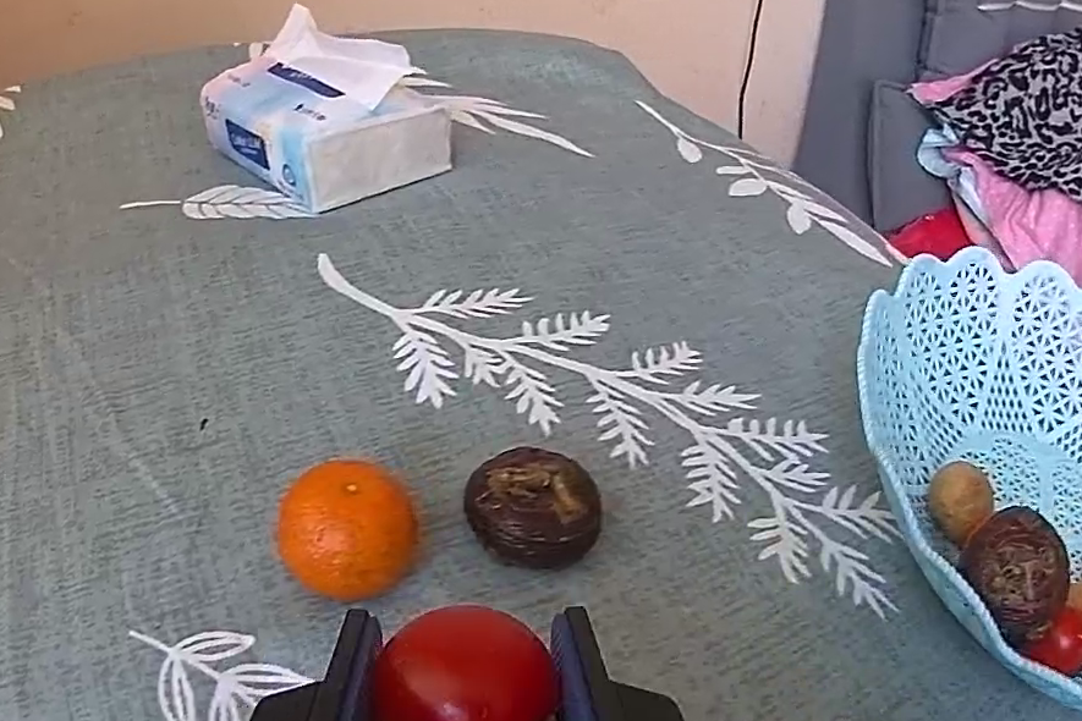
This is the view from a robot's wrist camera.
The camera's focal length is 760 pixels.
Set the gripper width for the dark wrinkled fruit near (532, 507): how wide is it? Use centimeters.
Around 4.0 cm.
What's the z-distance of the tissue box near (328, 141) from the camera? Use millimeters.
Around 339 mm.
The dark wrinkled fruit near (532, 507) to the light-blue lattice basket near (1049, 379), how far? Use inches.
Around 9.9 in.
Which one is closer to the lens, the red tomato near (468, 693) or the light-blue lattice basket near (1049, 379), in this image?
The red tomato.
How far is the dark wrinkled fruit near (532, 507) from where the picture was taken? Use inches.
Around 8.4 in.
